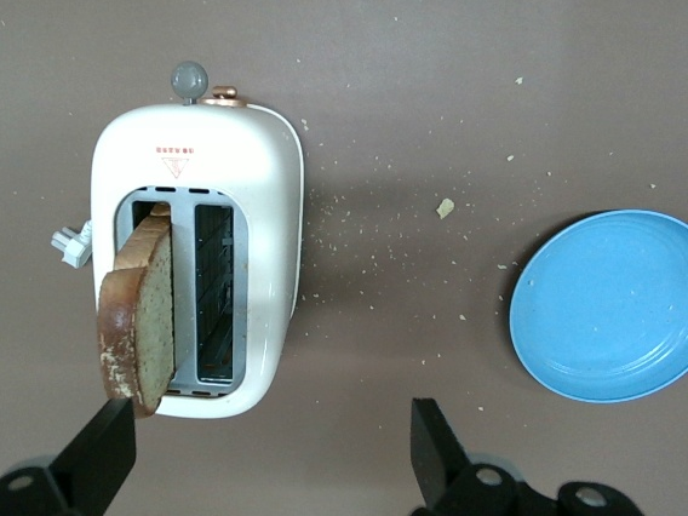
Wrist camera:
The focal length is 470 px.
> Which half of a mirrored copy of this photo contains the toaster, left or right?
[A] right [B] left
[A] right
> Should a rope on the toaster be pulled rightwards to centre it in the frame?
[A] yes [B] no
[A] yes
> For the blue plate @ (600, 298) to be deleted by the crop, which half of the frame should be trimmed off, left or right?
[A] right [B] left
[A] right
